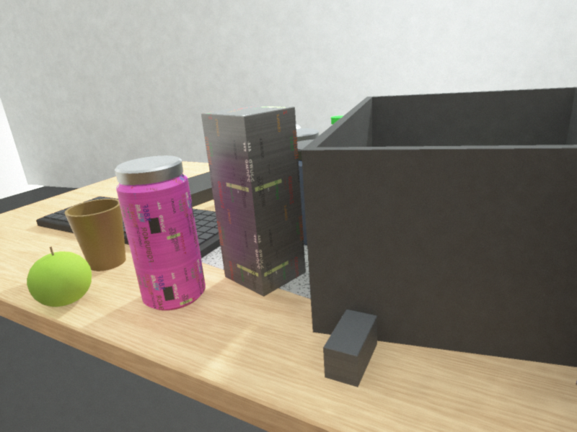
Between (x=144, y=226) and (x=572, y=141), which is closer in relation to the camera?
(x=144, y=226)

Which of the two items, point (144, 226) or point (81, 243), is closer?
point (144, 226)

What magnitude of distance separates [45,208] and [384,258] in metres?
0.723

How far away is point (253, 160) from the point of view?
0.387 m

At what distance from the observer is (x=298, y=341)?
1.196ft

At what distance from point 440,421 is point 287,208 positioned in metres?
0.240

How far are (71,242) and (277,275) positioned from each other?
36.6 centimetres

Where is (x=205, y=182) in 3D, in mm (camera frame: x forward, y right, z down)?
(791, -162, -65)

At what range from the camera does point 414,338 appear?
1.133 ft

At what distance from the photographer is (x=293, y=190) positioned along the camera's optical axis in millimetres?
436

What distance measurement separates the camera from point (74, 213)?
20.63 inches

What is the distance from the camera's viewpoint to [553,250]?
286 millimetres

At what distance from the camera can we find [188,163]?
1078mm

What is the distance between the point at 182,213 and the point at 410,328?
0.772 ft

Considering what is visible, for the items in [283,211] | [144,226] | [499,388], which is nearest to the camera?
[499,388]

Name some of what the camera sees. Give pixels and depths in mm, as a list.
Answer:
- block (350,348): 306 mm
- box (257,194): 400 mm
- jar (161,231): 390 mm
- cup (99,232): 500 mm

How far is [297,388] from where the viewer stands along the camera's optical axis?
1.026 feet

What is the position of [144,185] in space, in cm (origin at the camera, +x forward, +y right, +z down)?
(37.6, -13.3, -2.8)
